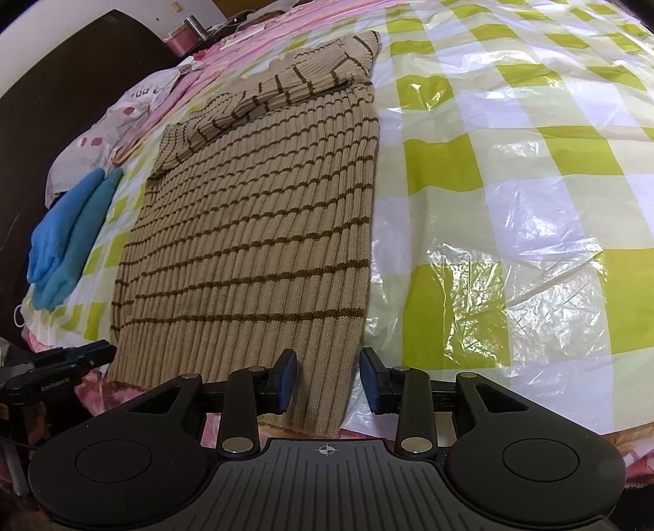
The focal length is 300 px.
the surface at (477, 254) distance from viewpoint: 152 mm
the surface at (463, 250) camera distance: 157 mm
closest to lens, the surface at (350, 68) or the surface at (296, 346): the surface at (296, 346)
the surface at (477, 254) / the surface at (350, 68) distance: 253 mm
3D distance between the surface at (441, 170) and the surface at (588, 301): 126 mm
